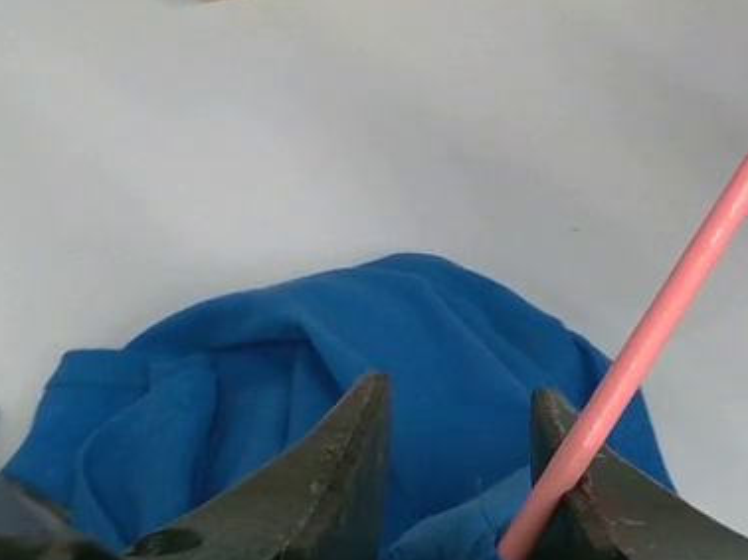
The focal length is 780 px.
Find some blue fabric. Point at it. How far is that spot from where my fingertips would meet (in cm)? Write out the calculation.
Where the fingertips would meet: at (460, 408), depth ≈ 14.9 cm
Blue fabric: at (149, 428), depth ≈ 33.3 cm
Ahead = object depth − fingertip depth = 33.3 − 14.9 = 18.4 cm
Right of the fingertips ≈ -13.7 cm
Down from the fingertips ≈ 3.1 cm
Distance = √(ahead² + right² + down²) = √(18.4² + (-13.7)² + 3.1²) = 23.1 cm
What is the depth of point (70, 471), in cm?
34.0
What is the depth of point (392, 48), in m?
0.438
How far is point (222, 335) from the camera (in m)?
0.351
